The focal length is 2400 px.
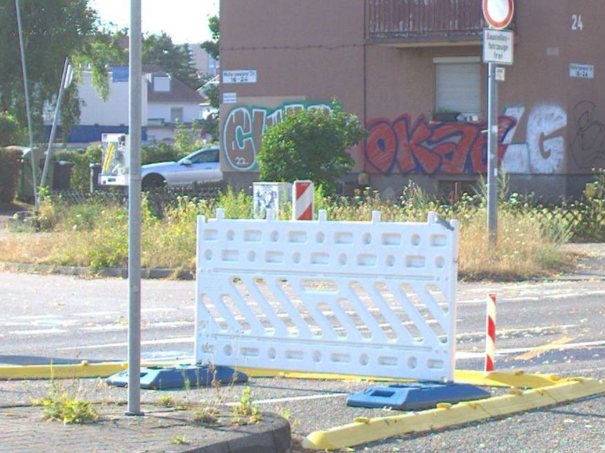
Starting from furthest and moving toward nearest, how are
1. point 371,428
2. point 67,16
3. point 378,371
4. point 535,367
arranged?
point 67,16
point 535,367
point 378,371
point 371,428

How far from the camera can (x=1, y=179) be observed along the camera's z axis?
58.2 meters

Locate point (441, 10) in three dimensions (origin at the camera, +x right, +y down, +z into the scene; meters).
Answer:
(2.96, -4.59, 51.10)

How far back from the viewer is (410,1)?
5153 cm

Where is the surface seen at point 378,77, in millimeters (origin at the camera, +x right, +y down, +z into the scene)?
(1694, -3303, 53430)

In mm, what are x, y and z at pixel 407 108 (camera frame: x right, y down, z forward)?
(2331, -2598, 53012)

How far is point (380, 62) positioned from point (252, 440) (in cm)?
4254

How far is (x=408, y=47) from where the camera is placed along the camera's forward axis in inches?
2084

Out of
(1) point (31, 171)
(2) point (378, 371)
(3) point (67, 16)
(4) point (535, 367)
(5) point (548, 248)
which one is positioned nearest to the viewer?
(2) point (378, 371)

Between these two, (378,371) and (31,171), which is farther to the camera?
(31,171)

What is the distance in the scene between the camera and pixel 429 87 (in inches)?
2072

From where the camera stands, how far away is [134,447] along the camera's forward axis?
35.7 feet

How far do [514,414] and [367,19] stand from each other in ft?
133

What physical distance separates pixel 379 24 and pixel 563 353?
3564 cm

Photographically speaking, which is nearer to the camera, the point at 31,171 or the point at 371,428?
the point at 371,428

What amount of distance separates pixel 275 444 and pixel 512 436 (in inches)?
70.0

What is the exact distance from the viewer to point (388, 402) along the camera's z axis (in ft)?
45.6

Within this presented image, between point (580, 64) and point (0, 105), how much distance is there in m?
29.1

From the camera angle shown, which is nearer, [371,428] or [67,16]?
[371,428]

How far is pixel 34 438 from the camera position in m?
11.0

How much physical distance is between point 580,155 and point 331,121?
5.77 meters

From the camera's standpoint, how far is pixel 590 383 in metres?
14.7

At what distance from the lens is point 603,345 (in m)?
18.8
